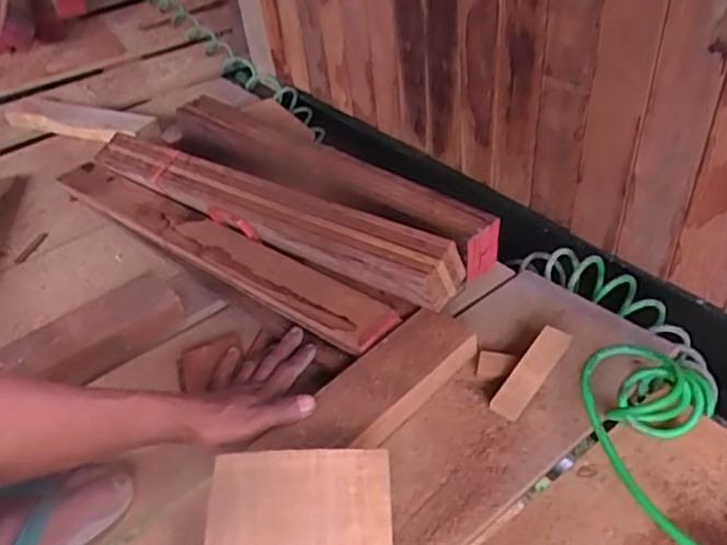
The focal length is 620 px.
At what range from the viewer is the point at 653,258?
70.0 cm

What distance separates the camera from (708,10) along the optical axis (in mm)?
525

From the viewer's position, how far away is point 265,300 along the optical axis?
0.71 metres

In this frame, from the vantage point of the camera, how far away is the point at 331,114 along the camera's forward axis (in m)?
1.09

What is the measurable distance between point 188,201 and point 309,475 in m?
0.45

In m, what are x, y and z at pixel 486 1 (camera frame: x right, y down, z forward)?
(0.135, -0.297, 0.682)

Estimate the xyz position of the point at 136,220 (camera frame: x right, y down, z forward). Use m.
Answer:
(-0.301, -0.069, 0.827)

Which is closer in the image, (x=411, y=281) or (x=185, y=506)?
(x=185, y=506)

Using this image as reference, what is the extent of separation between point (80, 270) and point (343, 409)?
0.45m

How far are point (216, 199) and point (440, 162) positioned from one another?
1.128 ft

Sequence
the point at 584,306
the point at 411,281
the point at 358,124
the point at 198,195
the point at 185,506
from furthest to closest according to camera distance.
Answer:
the point at 358,124 → the point at 198,195 → the point at 584,306 → the point at 411,281 → the point at 185,506

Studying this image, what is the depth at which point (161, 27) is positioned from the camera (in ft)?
4.46

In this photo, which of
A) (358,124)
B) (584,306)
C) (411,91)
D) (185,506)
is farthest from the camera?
(358,124)

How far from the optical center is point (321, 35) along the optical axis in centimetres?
97.8

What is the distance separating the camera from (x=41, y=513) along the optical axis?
52.8 centimetres

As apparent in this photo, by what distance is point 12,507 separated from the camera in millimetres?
511

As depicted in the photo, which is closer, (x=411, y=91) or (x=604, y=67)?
(x=604, y=67)

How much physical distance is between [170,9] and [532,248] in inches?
39.68

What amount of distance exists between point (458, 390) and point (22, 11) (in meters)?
1.26

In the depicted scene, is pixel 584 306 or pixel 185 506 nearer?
pixel 185 506

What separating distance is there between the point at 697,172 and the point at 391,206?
1.088ft

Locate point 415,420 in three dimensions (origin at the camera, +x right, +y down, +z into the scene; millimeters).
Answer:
(51, 147, 617)

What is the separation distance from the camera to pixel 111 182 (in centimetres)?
91.2
